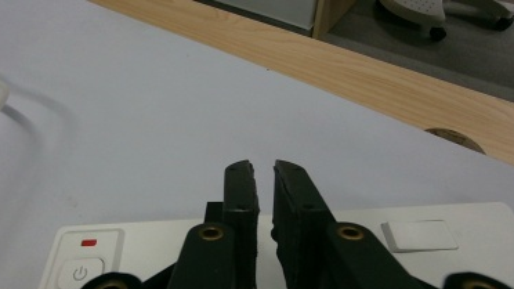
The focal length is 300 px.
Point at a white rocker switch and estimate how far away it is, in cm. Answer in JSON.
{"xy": [419, 235], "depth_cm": 13.1}
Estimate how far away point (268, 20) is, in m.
1.408
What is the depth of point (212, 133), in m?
0.207
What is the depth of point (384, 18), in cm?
151.7
